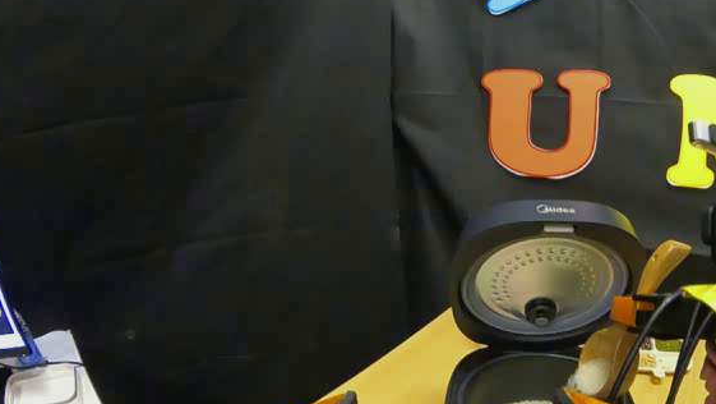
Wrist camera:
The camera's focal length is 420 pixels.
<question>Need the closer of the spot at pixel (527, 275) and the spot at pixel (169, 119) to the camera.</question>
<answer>spot at pixel (527, 275)</answer>
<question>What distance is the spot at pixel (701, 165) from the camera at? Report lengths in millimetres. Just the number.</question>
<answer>650</answer>
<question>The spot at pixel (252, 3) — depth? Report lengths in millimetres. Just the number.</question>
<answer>855</answer>
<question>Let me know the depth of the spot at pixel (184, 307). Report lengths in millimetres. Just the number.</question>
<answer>884</answer>
